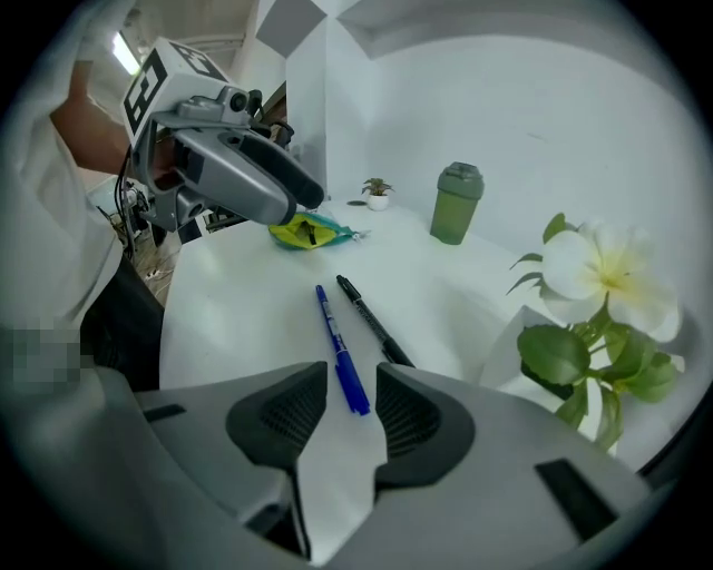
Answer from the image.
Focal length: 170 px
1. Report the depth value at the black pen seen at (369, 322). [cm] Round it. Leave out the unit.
16
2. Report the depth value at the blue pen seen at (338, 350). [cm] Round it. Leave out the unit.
14
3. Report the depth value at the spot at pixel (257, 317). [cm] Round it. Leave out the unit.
17
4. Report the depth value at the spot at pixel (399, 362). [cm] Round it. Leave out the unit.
13
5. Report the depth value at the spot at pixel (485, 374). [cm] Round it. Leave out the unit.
11
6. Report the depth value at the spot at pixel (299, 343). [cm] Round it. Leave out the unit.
15
